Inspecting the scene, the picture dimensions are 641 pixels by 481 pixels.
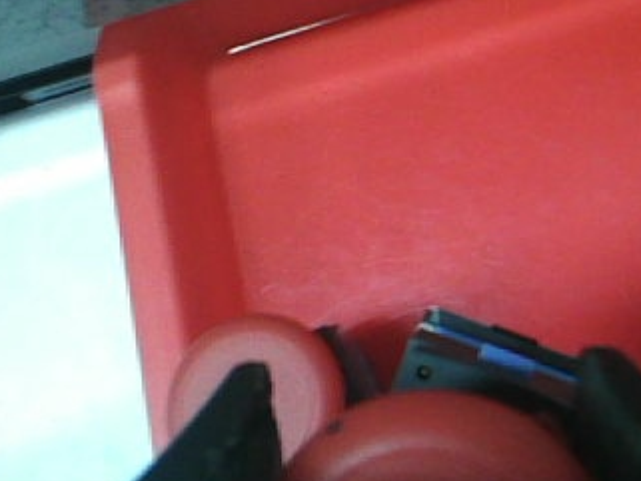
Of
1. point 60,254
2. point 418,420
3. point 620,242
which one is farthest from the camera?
point 60,254

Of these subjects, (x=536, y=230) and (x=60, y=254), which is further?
(x=60, y=254)

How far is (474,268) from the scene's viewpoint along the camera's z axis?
277mm

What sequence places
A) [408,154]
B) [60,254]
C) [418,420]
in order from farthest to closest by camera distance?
1. [60,254]
2. [408,154]
3. [418,420]

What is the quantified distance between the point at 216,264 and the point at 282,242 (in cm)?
2.0

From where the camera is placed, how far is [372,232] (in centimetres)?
28.7

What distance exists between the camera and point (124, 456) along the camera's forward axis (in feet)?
0.97

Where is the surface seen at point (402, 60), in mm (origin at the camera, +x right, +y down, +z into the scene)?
(25, -55, 296)

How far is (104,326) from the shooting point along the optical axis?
0.31 m

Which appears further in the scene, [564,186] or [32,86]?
[32,86]

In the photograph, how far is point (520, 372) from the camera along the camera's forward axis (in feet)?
0.37

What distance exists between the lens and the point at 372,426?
0.10m

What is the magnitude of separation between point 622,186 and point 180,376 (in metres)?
0.13

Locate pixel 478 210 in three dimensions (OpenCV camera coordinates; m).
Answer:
(0.045, -0.008, 0.280)

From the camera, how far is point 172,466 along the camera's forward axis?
9.2 centimetres

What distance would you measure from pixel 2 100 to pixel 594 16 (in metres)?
0.19

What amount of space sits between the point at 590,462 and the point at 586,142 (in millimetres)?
188

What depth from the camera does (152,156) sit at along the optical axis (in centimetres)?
28.2

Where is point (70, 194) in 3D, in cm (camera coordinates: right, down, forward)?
(-7.8, -1.5, 31.9)

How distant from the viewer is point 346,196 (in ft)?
0.95

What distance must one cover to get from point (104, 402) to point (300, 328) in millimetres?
110

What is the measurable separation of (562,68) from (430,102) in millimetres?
40
